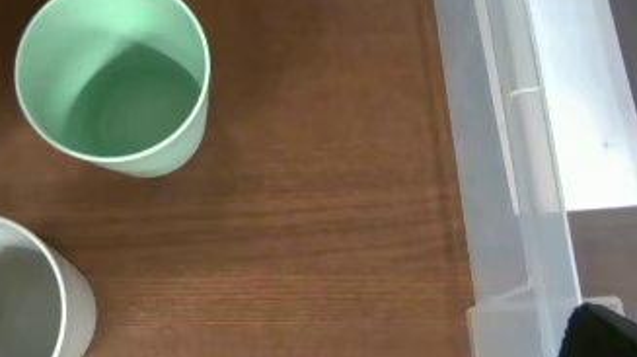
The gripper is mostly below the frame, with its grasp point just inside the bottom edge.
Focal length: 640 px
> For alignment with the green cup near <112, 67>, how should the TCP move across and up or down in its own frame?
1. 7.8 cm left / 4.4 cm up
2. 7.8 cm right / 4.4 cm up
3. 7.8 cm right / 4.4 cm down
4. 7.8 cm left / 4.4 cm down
4.
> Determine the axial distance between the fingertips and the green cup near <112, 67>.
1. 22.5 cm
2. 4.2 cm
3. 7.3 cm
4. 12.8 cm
1.
